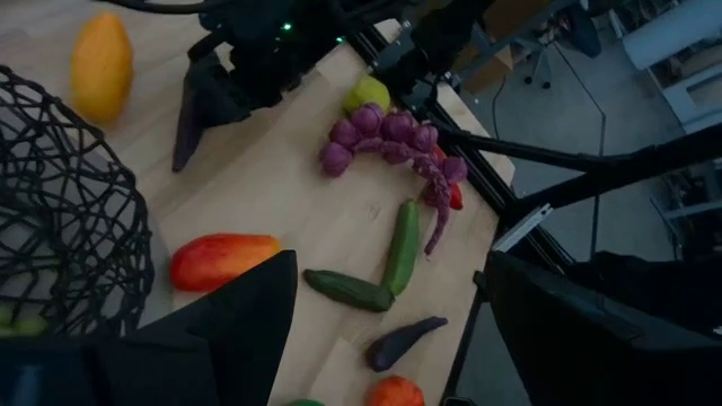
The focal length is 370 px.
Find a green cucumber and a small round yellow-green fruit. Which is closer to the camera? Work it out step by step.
Green cucumber: pixel (344, 288), depth ≈ 47.6 cm
Small round yellow-green fruit: pixel (369, 91), depth ≈ 57.6 cm
Comparison: 47.6 < 57.6
Closer to the camera: green cucumber
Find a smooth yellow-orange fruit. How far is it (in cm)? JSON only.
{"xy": [102, 69], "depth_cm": 35.6}
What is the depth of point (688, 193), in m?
5.147
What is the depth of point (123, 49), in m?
0.377
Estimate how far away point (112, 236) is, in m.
0.320
